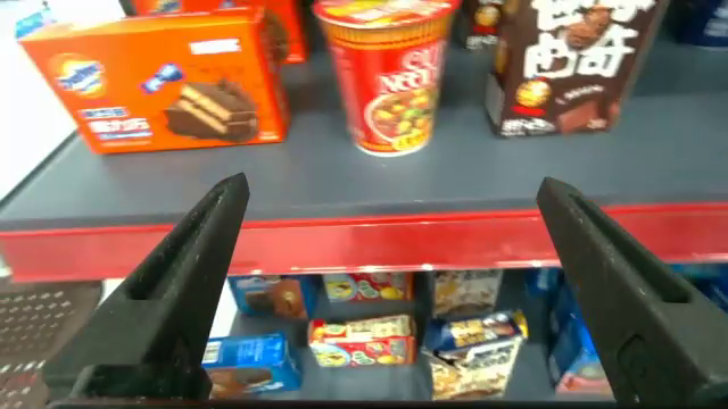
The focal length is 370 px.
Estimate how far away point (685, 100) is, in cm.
31.7
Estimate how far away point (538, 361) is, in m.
0.55
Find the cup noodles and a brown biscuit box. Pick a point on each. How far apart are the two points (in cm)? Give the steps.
Cup noodles: pixel (387, 74), depth: about 23.4 cm
Brown biscuit box: pixel (570, 57), depth: about 24.8 cm
Difference in the image plane: about 12.5 cm
Depth difference = 24.8 - 23.4 = 1.4 cm
Distance = sqrt(difference in the image plane^2 + depth difference^2) = sqrt(12.5^2 + 1.4^2) = 12.6 cm
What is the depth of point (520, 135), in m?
0.29
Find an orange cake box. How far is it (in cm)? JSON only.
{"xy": [159, 78], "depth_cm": 27.6}
